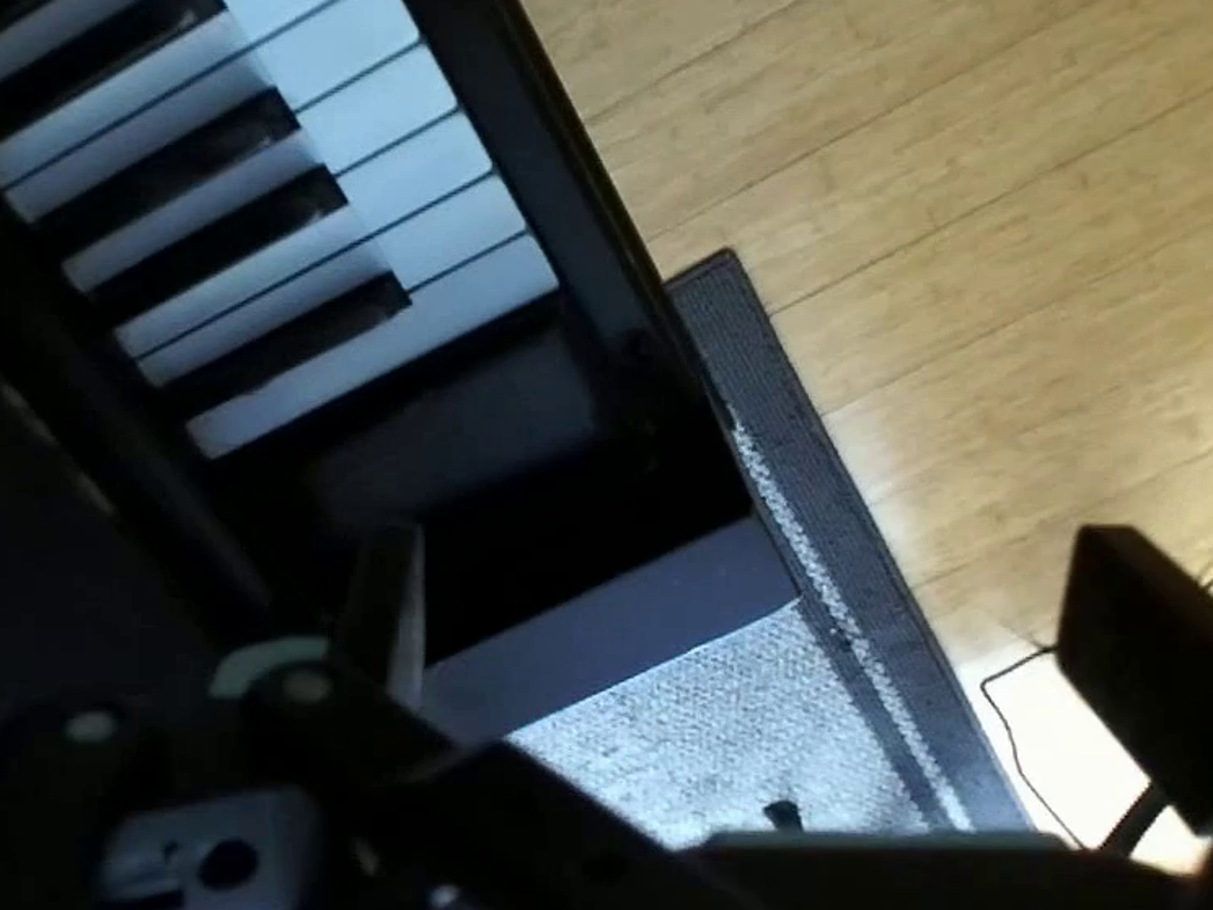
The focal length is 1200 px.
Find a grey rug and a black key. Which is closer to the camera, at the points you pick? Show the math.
Grey rug: at (811, 711), depth ≈ 147.9 cm
Black key: at (354, 312), depth ≈ 41.2 cm
Compare the depths: 41.2 < 147.9
Closer to the camera: black key
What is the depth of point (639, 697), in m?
1.44
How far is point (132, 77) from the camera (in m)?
0.38
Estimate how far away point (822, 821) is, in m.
1.57
